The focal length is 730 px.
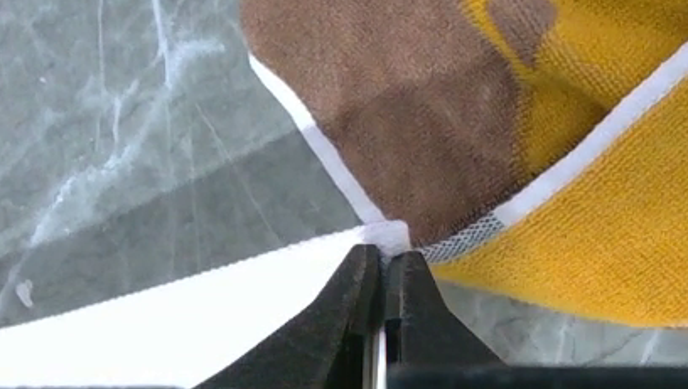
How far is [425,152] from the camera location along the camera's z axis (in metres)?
0.208

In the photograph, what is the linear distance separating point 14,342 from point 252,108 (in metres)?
0.126

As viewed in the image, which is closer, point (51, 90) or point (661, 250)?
point (661, 250)

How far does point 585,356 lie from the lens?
20.6 centimetres

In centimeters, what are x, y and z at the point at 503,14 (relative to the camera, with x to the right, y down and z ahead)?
(3.7, -4.2, 16.7)

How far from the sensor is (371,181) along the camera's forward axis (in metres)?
0.219

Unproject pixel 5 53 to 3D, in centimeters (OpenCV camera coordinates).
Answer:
(-11.6, -4.9, 26.3)

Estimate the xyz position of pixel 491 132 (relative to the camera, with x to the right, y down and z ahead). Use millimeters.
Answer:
(40, -17, 192)

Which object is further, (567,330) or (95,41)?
(95,41)

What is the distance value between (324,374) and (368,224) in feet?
0.462

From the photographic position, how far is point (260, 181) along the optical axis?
0.235 m

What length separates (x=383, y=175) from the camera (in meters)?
0.217

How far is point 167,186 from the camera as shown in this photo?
0.810ft

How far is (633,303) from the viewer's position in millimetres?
177

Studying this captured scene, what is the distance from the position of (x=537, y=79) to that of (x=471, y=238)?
0.043m

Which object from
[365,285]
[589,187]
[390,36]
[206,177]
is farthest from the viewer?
[206,177]

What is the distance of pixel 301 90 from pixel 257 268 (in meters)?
0.059

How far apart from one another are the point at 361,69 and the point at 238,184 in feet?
0.195

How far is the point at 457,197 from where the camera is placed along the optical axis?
0.675 ft

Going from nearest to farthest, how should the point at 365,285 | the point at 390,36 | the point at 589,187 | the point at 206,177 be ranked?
the point at 365,285
the point at 589,187
the point at 390,36
the point at 206,177

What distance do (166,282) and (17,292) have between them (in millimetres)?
61

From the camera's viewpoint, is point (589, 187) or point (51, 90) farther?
point (51, 90)

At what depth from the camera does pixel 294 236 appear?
233 mm
